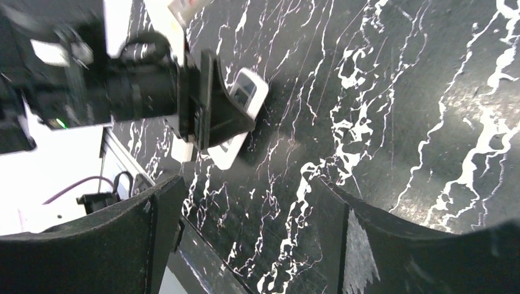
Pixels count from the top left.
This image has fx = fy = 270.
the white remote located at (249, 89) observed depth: 343 mm
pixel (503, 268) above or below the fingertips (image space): below
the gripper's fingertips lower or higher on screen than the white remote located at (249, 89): lower
